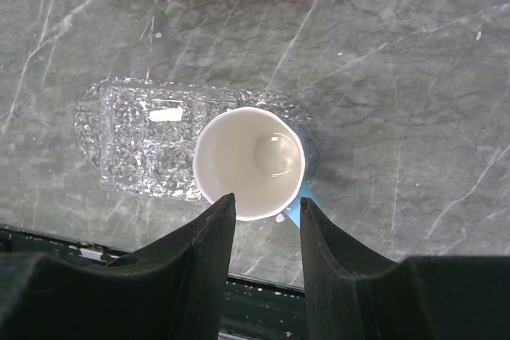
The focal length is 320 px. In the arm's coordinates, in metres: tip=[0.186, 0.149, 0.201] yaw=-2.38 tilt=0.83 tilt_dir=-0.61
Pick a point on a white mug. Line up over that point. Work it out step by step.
White mug: pixel (249, 152)
Where the gripper would land: (312, 169)
Gap right in the picture ≈ -0.060 m
Gap up in the picture ≈ 0.018 m
Picture right, in the arm's axes = (cos(yaw), sin(yaw)) = (cos(-2.38), sin(-2.38)) = (-0.724, -0.690)
Picture up, in the arm's axes = (-sin(yaw), cos(yaw)) = (0.690, -0.724)
Move = gap right × picture right + gap up × picture up = -0.060 × (-0.724, -0.690) + 0.018 × (0.690, -0.724) = (0.056, 0.028) m
Goal = tip + move = (0.186, 0.149) + (0.056, 0.028) = (0.242, 0.177) m
Length of the move = √(0.056² + 0.028²) = 0.063 m
Already lined up (within 0.02 m)? 0.063 ≥ 0.02, so no
